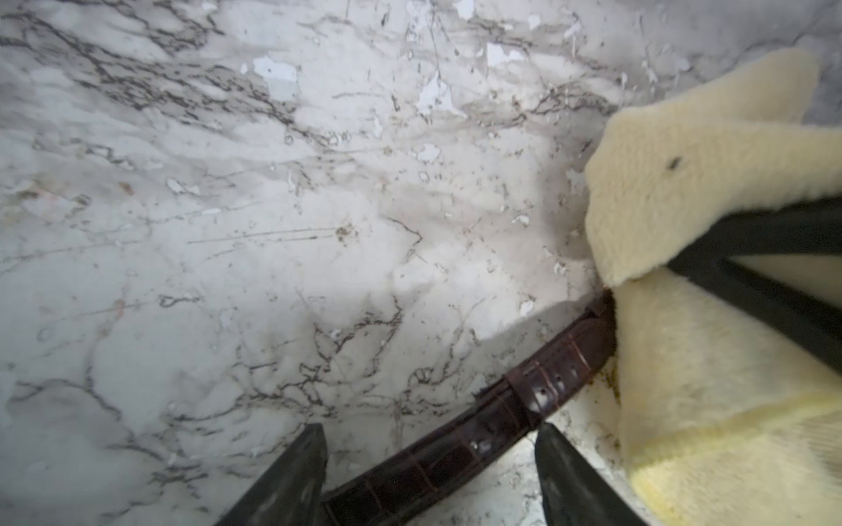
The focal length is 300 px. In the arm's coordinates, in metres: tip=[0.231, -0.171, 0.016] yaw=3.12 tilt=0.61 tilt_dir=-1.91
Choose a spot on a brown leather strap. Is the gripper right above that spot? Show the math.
Brown leather strap: at (524, 396)
Going straight down, the gripper lands at: (422, 430)
Offset right in the image ≈ 0.035 m
Offset up in the image ≈ 0.010 m
Image right, in the arm's axes = (cos(yaw), sin(yaw)) = (cos(3.12), sin(3.12)) = (-1.000, 0.022)
Image up, in the arm's axes = (-sin(yaw), cos(yaw)) = (-0.022, -1.000)
Move = offset right × image right + offset up × image up = 0.035 × (-1.000, 0.022) + 0.010 × (-0.022, -1.000) = (-0.035, -0.009) m
New position = tip + move = (0.231, -0.171) + (-0.035, -0.009) = (0.196, -0.180) m
Distance to move = √((-0.035)² + (-0.009)²) = 0.036 m
Lined up (within 0.02 m)? 0.036 ≥ 0.02, so no
